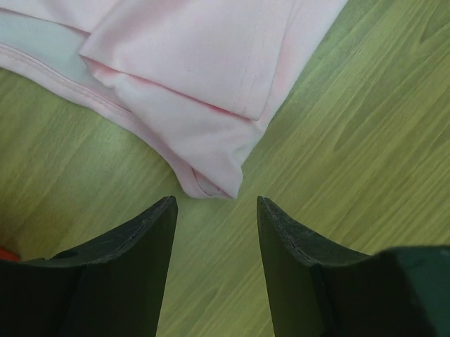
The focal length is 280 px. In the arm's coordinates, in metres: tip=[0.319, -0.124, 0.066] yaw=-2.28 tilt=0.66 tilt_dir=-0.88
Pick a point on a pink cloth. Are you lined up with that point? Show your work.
Pink cloth: pixel (194, 75)
Where the gripper would land if lowered straight down: (211, 186)
Error right in the image ≈ -0.009 m
Error up in the image ≈ 0.067 m
Image right, in the arm's axes = (cos(yaw), sin(yaw)) = (cos(-2.28), sin(-2.28)) = (-0.651, -0.759)
Image up, in the arm's axes = (-sin(yaw), cos(yaw)) = (0.759, -0.651)
Move = error right * image right + error up * image up = -0.009 * (-0.651, -0.759) + 0.067 * (0.759, -0.651) = (0.057, -0.037) m
Target = tip + move = (0.319, -0.124) + (0.057, -0.037) = (0.376, -0.161) m
Length of the move = sqrt(0.057^2 + (-0.037)^2) = 0.068 m
Lined up (within 0.02 m)? 0.068 >= 0.02, so no
